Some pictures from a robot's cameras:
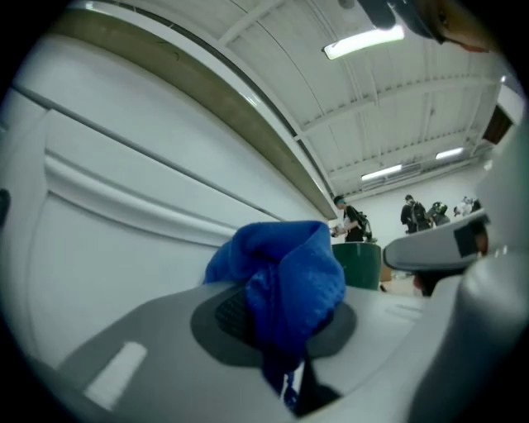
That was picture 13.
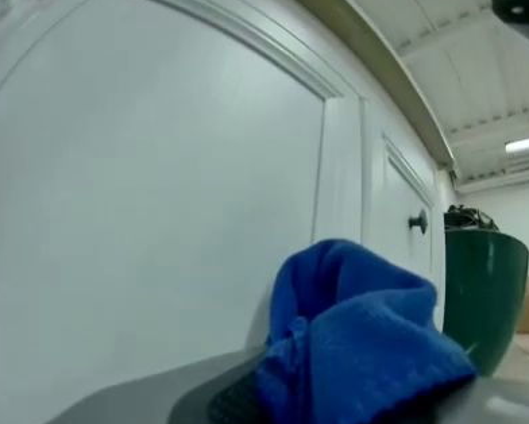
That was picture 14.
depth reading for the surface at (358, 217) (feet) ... 0.5
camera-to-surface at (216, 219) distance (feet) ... 0.3
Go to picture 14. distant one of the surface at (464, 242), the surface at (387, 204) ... surface at (464, 242)
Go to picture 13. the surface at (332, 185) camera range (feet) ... 11.7
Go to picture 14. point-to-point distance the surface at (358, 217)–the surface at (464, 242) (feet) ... 2.6
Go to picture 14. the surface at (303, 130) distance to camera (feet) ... 0.5
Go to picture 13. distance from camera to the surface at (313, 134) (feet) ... 7.3
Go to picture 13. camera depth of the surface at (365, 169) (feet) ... 9.0
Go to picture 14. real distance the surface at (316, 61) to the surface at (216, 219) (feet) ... 0.6
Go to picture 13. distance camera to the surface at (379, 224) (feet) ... 10.5
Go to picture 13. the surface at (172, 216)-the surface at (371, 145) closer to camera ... surface at (172, 216)
